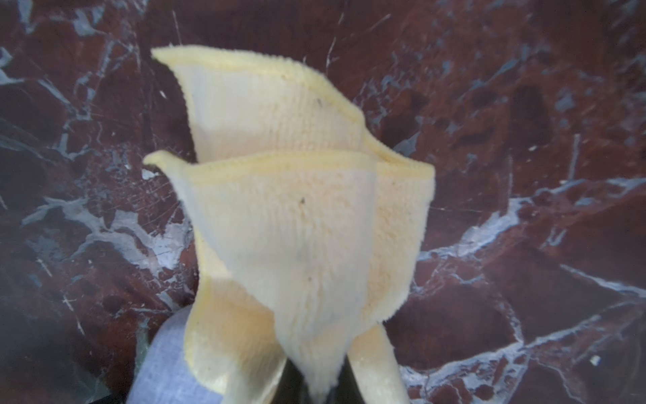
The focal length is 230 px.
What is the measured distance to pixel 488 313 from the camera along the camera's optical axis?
5.16 inches

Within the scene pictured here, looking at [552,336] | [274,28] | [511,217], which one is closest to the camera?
[274,28]

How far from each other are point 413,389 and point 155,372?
0.15 metres

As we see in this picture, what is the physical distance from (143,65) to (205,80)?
0.04 m

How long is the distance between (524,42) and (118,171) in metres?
0.19

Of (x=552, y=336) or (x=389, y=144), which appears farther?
(x=552, y=336)

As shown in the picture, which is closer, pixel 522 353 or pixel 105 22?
pixel 105 22

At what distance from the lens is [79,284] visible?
13.2 centimetres

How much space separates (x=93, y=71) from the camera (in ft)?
0.33

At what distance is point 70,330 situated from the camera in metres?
0.14

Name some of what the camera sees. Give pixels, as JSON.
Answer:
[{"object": "folded yellow cloth", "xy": [296, 210]}]

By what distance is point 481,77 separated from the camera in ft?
0.32

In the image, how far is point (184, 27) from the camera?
0.307 feet

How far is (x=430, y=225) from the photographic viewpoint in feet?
0.38

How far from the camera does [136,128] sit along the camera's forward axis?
10.6cm

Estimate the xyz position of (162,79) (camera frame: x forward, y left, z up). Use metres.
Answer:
(0.099, 0.067, 0.050)

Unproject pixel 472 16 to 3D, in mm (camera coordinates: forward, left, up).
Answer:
(90, -62, 69)

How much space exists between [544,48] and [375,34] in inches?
2.74
